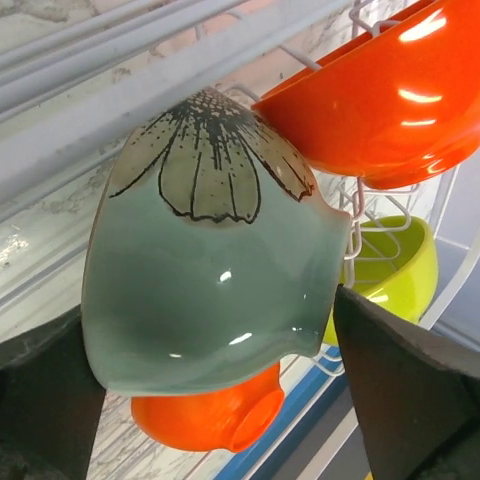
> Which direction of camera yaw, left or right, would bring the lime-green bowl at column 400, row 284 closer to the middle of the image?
Right
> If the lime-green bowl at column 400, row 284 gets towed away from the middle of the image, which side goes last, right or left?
Left
